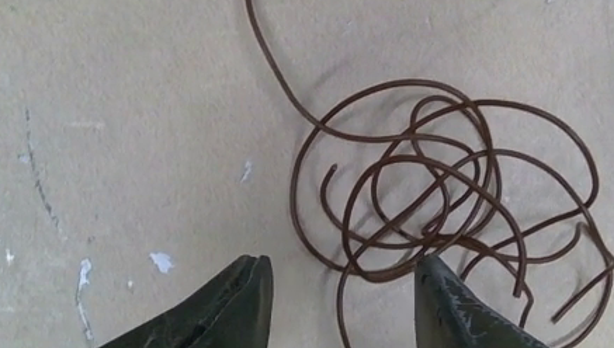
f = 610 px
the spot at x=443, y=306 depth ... 104 millimeters
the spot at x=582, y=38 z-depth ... 202 millimeters
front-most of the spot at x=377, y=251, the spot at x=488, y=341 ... The spot at x=488, y=341
